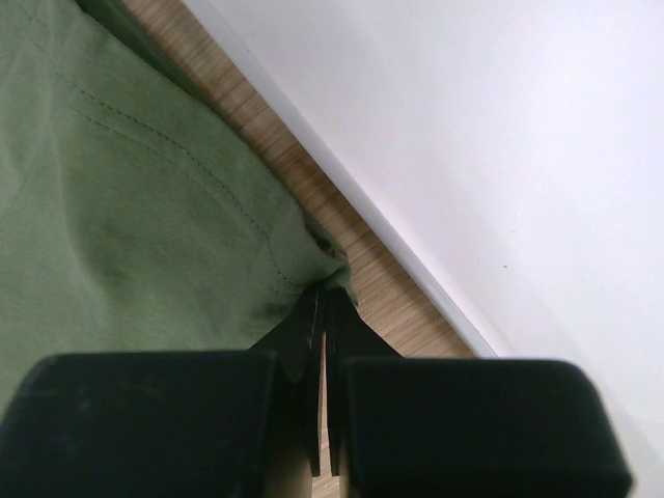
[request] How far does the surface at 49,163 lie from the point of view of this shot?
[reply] Approximately 0.146m.
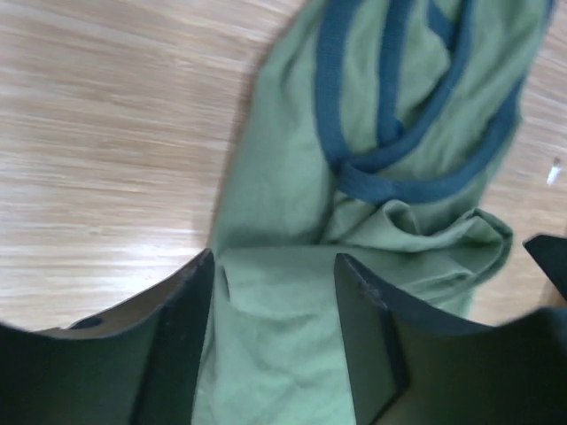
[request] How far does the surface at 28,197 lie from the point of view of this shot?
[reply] Approximately 0.164m.
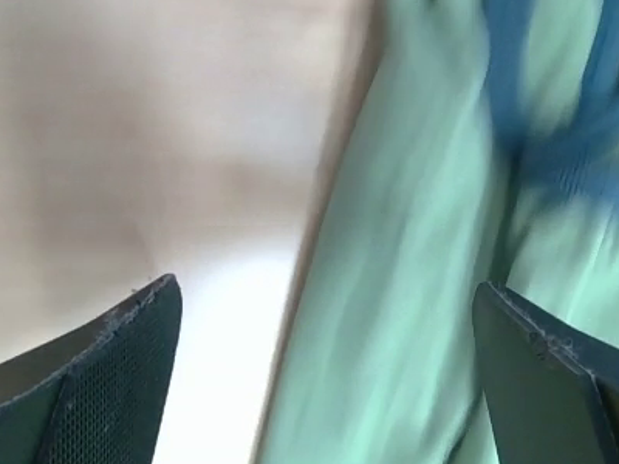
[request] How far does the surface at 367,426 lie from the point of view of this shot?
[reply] Approximately 0.206m.
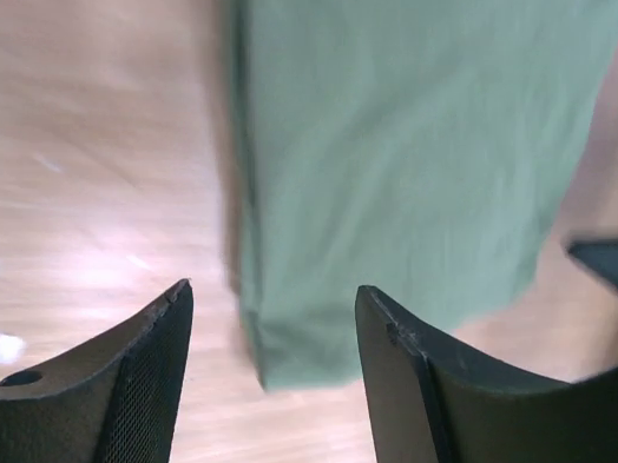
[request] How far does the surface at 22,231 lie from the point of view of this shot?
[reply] Approximately 0.193m.
